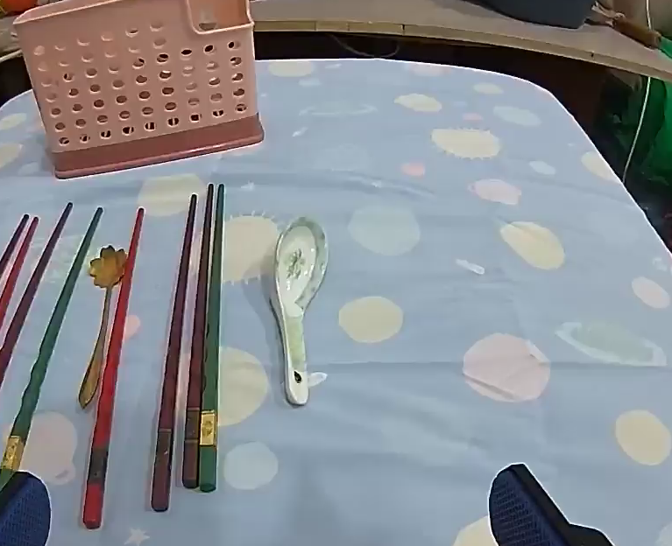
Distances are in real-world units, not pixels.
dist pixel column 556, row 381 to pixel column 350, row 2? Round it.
68cm.

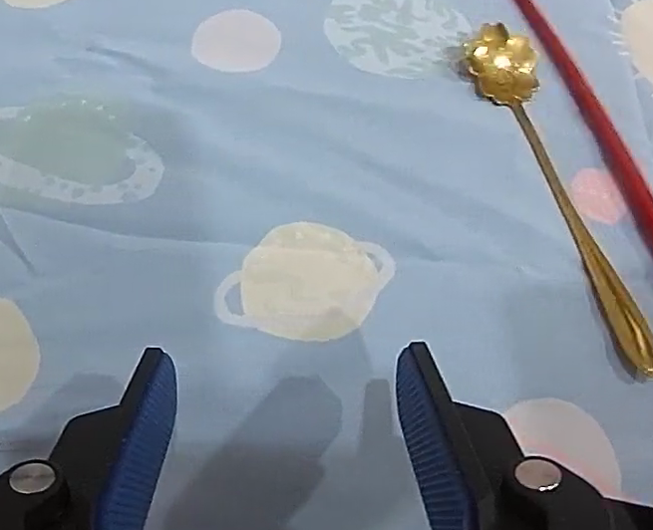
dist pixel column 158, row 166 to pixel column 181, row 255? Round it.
3cm.

